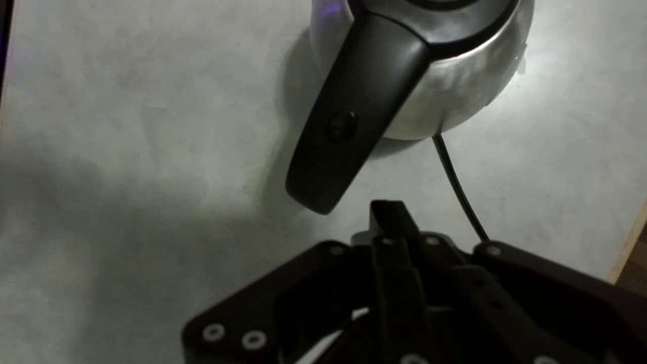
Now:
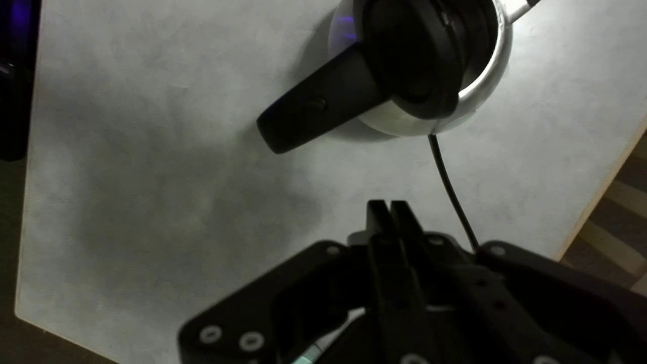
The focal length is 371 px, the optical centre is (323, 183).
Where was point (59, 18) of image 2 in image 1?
[28, 41]
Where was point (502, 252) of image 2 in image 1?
on the gripper
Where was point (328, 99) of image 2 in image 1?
moved
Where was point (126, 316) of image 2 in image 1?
out of view
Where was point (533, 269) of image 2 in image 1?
on the gripper
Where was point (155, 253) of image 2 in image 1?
[128, 301]
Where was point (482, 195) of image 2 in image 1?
[509, 212]
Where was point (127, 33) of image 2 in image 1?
[100, 52]
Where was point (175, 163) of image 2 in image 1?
[151, 193]
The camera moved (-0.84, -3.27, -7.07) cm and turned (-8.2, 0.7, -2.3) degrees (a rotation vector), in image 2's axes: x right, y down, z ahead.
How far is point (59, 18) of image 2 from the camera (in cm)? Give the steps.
Match in image 1: (28, 41)
Lens distortion: small
With the camera's turn undone = (28, 41) rotated by (8.2, -0.7, 2.3) degrees = (6, -39)
Disparity in y = -39 - 18 = -57 px
Pixels from centre = -39 - 183 = -222 px
Depth = (focal length × move down - pixels from centre × move ahead) / disparity = (371 × (-3.27) - (-222) × (-7.07)) / (-57) = (-1213.17 - 1569.54) / (-57) = -2782.71 / (-57) = 48.8 cm
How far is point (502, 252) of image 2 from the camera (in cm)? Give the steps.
Match in image 1: it moves with the camera, so can't triangulate
Depth ≈ 11.8 cm
